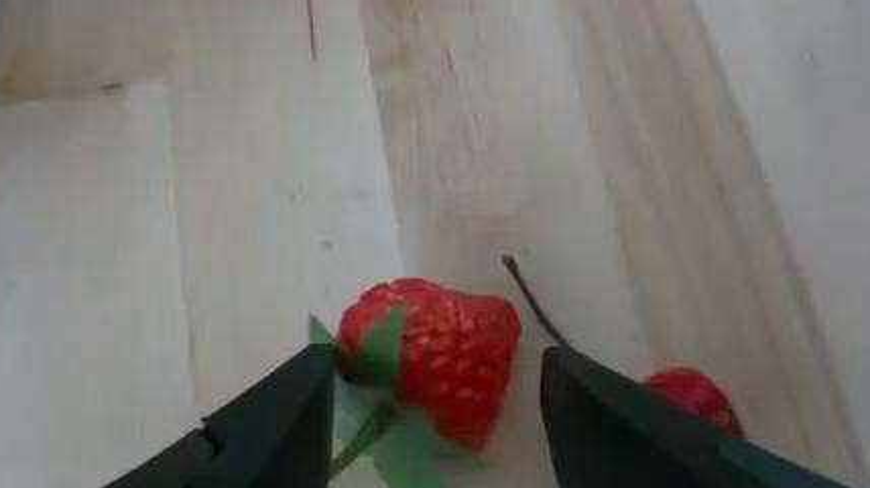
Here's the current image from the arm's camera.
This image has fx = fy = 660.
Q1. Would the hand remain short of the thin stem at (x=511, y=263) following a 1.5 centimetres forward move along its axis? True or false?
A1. True.

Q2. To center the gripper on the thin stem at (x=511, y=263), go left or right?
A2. Right.

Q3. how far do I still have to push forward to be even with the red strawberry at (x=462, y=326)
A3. 0.005 metres.

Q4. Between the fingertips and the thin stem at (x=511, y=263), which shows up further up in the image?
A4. The thin stem at (x=511, y=263).

